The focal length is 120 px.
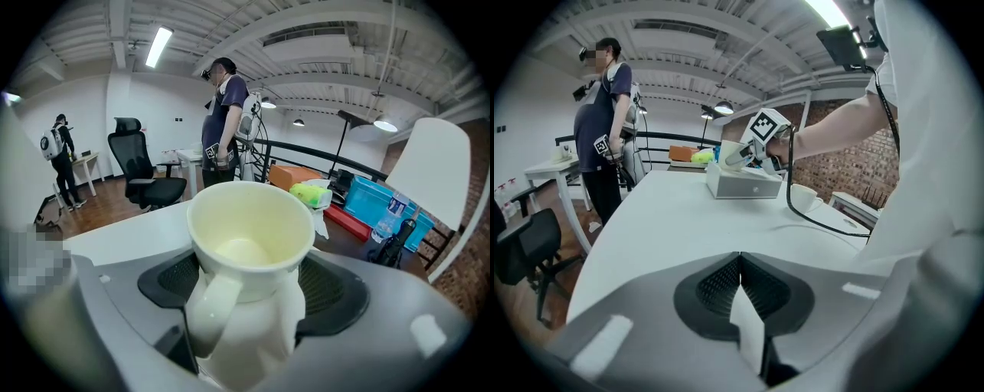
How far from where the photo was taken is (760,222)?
259mm

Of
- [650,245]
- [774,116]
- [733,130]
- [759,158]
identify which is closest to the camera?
[650,245]

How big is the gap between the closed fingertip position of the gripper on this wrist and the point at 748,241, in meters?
0.090

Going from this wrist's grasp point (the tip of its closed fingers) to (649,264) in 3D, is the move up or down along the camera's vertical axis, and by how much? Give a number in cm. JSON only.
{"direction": "down", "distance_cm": 3.2}

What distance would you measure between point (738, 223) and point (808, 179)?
2.333 meters

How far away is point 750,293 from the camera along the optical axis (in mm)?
87

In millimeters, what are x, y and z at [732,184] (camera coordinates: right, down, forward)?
(-18, -32, 319)

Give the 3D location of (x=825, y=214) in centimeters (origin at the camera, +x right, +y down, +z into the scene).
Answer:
(34.1, 7.3, 39.5)

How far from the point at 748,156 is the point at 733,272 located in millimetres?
277

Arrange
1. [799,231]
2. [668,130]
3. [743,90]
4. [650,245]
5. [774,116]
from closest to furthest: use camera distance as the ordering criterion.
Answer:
[650,245], [774,116], [799,231], [743,90], [668,130]

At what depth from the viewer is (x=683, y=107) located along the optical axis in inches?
160.22

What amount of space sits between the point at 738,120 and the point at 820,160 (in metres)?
4.160

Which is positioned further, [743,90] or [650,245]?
[743,90]

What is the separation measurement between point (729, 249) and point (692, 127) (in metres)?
5.755

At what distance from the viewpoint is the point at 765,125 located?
24.2 cm

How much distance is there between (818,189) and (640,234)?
2.401 metres

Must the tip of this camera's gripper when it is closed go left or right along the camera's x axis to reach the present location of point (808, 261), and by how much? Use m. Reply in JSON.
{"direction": "right", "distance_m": 0.114}

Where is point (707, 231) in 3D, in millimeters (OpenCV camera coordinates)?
(-56, 64, 195)

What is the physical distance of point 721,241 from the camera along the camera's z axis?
0.597 ft

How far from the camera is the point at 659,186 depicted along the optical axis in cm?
30.8

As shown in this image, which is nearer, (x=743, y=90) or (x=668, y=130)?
(x=743, y=90)

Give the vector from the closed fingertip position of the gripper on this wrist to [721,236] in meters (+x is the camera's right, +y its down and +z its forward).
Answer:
(-0.038, 0.018, 0.081)

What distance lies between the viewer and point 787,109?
95.22 inches

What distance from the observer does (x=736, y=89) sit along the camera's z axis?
2607 mm

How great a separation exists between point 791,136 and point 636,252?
0.337 metres

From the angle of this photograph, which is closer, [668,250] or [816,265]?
[668,250]

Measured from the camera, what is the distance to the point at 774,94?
2751 mm
